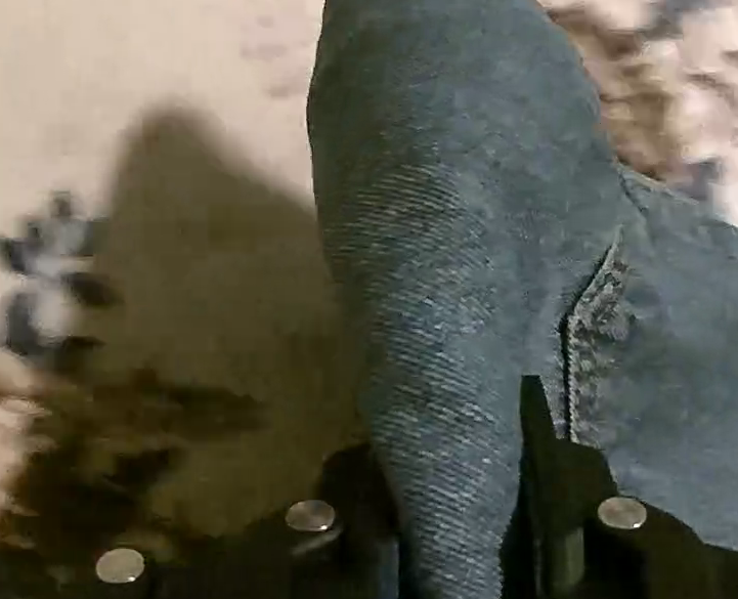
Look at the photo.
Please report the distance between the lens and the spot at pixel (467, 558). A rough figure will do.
approximately 8cm
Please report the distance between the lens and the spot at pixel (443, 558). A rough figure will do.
approximately 8cm
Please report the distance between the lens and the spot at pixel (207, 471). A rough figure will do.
approximately 23cm
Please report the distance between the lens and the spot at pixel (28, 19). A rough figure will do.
approximately 23cm
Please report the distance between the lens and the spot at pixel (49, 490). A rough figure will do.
approximately 20cm
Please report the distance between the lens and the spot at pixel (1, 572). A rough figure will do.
approximately 19cm
